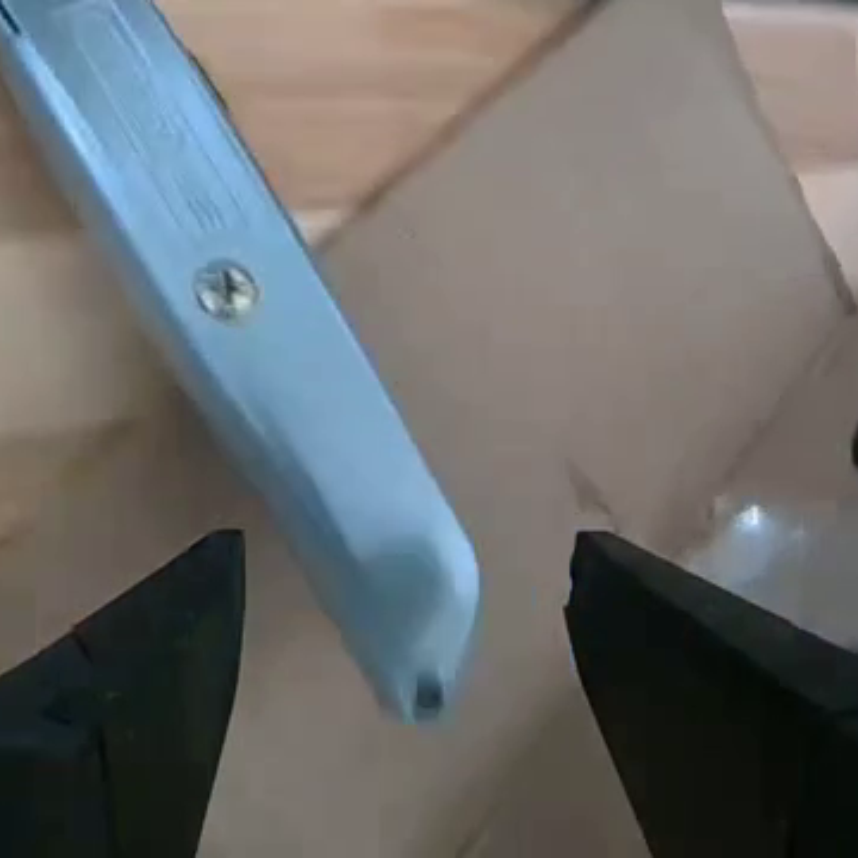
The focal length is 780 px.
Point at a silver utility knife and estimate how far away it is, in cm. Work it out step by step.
Pixel: (222, 311)
Opposite edges: (179, 376), (324, 288)
Apparent size = √((324 − 179)² + (376 − 288)²) = 170 px
Real size ≈ 2.8 cm
Distance from the camera = focal length × real size / apparent size = 780 × 2.8 / 170 = 12.8 cm
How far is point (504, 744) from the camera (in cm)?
19.3
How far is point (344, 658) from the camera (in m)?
0.173
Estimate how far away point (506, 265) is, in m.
0.191
